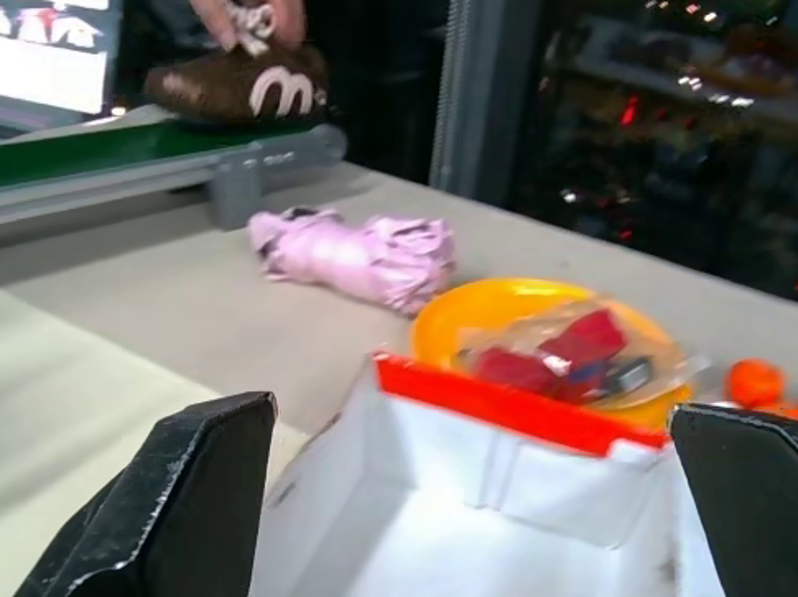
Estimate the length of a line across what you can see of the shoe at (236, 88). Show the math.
Actual size ≈ 6.8 cm
Endpoints: (233, 50), (240, 123)
Size in pixels = √((240 − 233)² + (123 − 50)²) = 73 px
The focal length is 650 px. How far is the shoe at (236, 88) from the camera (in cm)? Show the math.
Distance from the camera = focal length × actual size / size in pixels = 650 × 6.8 / 73 = 60.5 cm
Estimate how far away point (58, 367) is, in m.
0.416
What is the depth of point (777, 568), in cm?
7.5
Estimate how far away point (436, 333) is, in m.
0.473
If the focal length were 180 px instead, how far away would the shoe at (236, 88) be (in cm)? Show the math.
Distance from the camera = focal length × actual size / size in pixels = 180 × 6.8 / 73 = 16.8 cm
